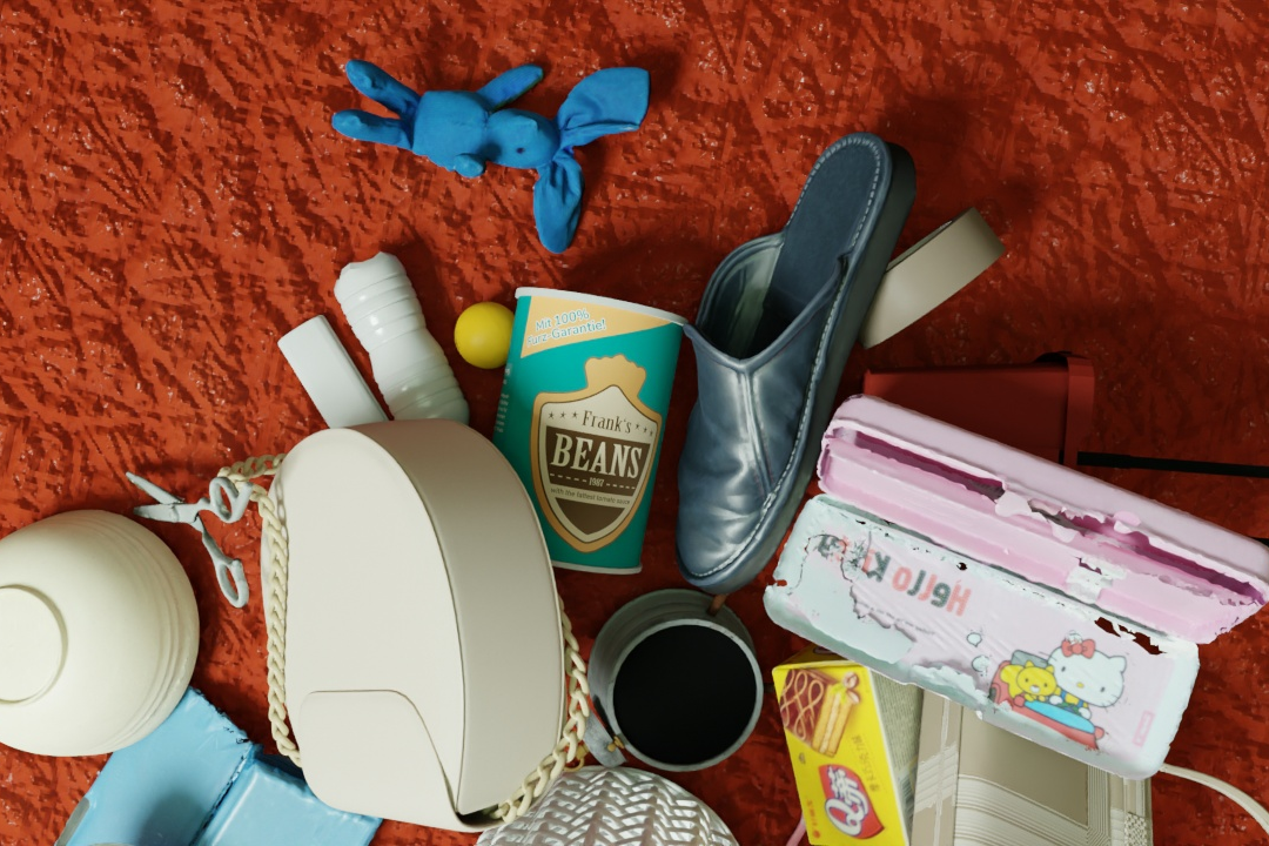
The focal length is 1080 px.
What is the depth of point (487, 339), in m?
0.626
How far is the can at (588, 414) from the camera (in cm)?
61.6
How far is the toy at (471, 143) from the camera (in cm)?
63.3
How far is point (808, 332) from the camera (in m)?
0.550
